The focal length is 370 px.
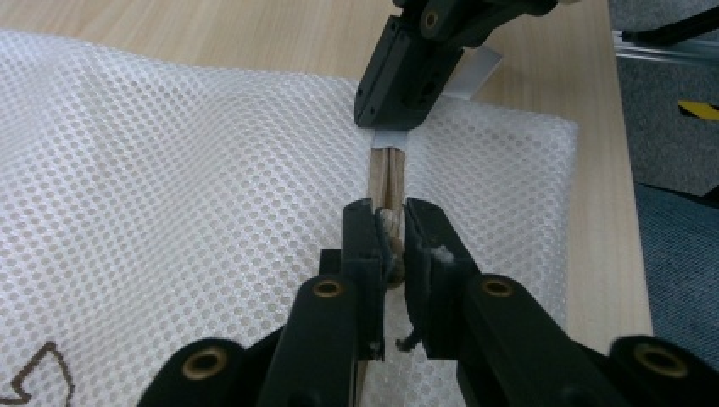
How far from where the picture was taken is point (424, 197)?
0.136 meters

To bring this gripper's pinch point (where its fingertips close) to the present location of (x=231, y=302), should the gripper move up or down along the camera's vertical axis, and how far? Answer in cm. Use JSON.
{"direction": "down", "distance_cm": 2.7}

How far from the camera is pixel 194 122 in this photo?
155 millimetres

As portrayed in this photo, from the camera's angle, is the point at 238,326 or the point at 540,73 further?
the point at 540,73

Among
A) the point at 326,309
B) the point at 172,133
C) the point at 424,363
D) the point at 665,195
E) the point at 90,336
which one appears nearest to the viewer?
the point at 326,309

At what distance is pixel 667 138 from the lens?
95.1 centimetres

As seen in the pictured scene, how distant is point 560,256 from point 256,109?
130mm

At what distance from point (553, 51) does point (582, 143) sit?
0.051 metres

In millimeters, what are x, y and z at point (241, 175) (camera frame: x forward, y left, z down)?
(145, 47, -11)

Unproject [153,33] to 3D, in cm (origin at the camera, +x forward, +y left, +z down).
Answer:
(17.8, 10.0, -8.3)

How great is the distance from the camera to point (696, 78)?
1.031 m

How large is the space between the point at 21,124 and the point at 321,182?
13.0cm

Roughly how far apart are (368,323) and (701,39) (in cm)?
147.2

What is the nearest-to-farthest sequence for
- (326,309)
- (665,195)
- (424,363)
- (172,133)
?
(326,309) → (424,363) → (172,133) → (665,195)

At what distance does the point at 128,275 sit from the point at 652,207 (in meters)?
0.255

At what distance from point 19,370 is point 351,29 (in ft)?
0.610

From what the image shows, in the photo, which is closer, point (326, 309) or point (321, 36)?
point (326, 309)

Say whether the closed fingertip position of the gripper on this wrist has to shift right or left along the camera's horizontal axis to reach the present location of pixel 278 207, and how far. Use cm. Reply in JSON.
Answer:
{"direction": "left", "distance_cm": 4.0}

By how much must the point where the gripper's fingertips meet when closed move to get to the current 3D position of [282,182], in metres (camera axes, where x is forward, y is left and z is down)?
(0.029, 0.039, -0.016)

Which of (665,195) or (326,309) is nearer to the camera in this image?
(326,309)

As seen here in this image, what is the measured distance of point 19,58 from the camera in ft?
0.547

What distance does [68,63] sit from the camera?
0.161 meters

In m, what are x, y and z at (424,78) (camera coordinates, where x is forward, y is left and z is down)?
(0.124, -0.022, -0.042)

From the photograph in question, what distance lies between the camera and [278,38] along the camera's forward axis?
177 millimetres

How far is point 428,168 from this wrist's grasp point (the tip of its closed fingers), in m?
0.040

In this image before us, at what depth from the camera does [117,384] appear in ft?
0.386

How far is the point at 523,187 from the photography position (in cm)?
13.8
